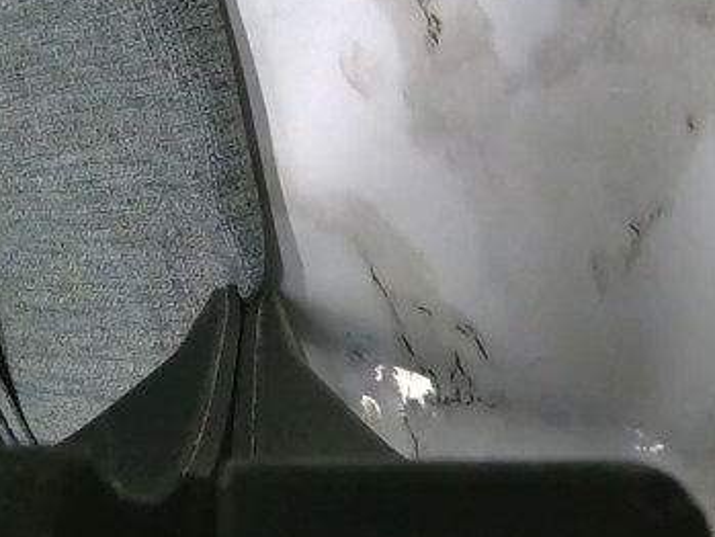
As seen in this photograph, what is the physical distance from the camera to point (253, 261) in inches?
5.75

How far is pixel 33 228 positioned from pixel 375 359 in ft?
0.257

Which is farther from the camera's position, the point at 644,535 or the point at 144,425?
the point at 144,425

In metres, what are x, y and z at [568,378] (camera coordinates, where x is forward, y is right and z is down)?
(0.131, 0.033, 0.017)

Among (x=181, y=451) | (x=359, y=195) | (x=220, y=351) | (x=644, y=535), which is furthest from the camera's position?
(x=359, y=195)

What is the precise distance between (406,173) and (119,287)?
66 mm

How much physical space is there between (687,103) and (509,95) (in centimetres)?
2.4

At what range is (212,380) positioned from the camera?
0.327 ft

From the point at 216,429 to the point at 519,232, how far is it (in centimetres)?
6.1

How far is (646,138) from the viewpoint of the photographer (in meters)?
0.112

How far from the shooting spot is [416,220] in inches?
5.21

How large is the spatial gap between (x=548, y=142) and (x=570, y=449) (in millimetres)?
51

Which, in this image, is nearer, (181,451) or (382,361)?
(181,451)

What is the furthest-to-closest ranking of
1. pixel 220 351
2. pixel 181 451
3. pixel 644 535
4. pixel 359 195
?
pixel 359 195 > pixel 220 351 > pixel 181 451 > pixel 644 535

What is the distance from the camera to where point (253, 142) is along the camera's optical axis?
5.55 inches

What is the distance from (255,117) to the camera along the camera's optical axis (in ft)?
0.456

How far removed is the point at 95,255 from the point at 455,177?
0.077 metres

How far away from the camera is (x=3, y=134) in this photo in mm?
160

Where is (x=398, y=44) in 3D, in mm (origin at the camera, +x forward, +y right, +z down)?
(122, 6, -34)

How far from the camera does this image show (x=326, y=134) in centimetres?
13.4

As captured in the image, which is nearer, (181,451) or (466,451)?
(181,451)

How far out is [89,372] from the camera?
172 mm

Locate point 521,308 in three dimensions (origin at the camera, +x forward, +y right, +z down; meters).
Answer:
(0.130, 0.026, 0.006)
